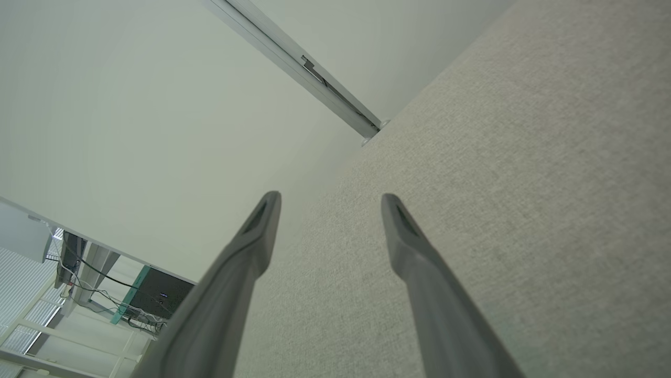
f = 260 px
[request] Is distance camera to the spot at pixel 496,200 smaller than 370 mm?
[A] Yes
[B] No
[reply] A
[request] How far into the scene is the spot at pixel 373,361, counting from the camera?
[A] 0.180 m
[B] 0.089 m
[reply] A
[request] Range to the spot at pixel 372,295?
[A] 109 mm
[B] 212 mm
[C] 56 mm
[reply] B
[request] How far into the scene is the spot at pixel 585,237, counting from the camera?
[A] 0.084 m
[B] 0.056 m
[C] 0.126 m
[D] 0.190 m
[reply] C
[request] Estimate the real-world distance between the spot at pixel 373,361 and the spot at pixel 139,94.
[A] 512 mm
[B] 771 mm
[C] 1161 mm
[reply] B
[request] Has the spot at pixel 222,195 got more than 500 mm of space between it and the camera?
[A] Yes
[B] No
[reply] A
